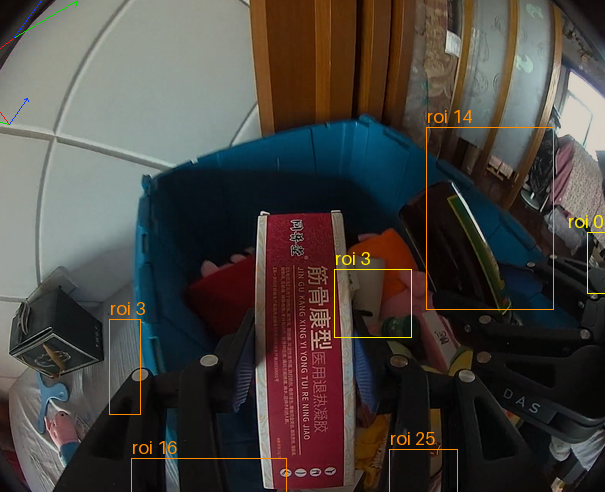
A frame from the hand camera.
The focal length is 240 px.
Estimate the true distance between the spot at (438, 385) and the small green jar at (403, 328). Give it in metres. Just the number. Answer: 0.226
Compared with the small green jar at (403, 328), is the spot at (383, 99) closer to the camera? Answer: no
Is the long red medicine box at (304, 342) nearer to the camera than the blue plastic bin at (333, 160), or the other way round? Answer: long red medicine box
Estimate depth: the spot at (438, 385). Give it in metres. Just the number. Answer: 0.064
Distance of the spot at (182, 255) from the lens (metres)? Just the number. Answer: 0.282
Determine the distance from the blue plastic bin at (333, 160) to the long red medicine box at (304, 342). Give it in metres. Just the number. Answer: 0.389
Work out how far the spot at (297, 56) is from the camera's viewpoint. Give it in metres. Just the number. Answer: 0.358
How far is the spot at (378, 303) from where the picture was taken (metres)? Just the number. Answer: 0.311
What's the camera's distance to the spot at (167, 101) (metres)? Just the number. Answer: 0.348
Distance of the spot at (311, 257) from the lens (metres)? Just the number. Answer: 0.117
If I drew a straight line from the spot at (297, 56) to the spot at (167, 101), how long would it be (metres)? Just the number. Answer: 0.270
